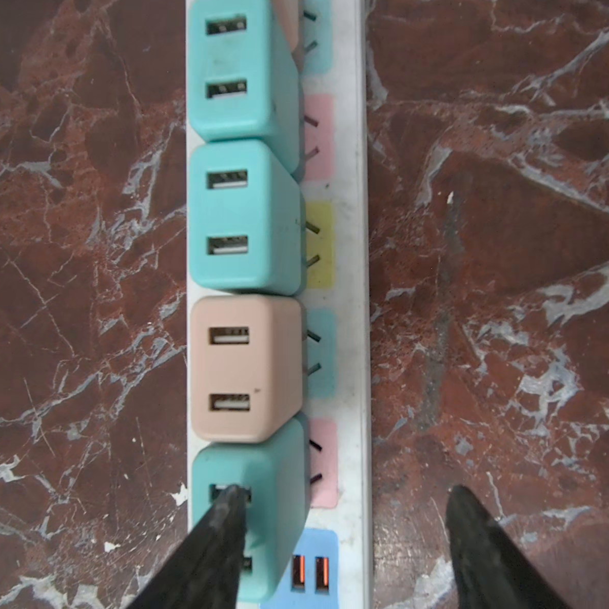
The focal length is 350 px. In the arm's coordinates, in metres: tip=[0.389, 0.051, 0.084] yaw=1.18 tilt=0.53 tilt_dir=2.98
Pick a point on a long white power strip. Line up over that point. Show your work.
Long white power strip: at (333, 77)
Going straight down, the gripper lands at: (354, 442)
Gap right in the image ≈ -0.007 m
Gap up in the image ≈ 0.141 m
Image right, in the arm's axes = (cos(yaw), sin(yaw)) = (cos(1.18), sin(1.18)) = (0.381, 0.925)
Image up, in the arm's axes = (-sin(yaw), cos(yaw)) = (-0.925, 0.381)
Move = gap right × image right + gap up × image up = -0.007 × (0.381, 0.925) + 0.141 × (-0.925, 0.381) = (-0.133, 0.047) m
Target = tip + move = (0.389, 0.051) + (-0.133, 0.047) = (0.256, 0.098) m
Length of the move = √((-0.133)² + 0.047²) = 0.141 m
Lined up to begin with (within 0.02 m)? 0.141 ≥ 0.02, so no
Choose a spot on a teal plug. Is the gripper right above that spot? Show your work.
Teal plug: at (244, 193)
Going straight down, the gripper lands at: (354, 442)
Gap right in the image ≈ -0.026 m
Gap up in the image ≈ 0.080 m
Image right, in the arm's axes = (cos(yaw), sin(yaw)) = (cos(1.18), sin(1.18)) = (0.381, 0.925)
Image up, in the arm's axes = (-sin(yaw), cos(yaw)) = (-0.925, 0.381)
Move = gap right × image right + gap up × image up = -0.026 × (0.381, 0.925) + 0.080 × (-0.925, 0.381) = (-0.084, 0.006) m
Target = tip + move = (0.389, 0.051) + (-0.084, 0.006) = (0.305, 0.057) m
Length of the move = √((-0.084)² + 0.006²) = 0.084 m
Lined up (within 0.02 m)? 0.084 ≥ 0.02, so no
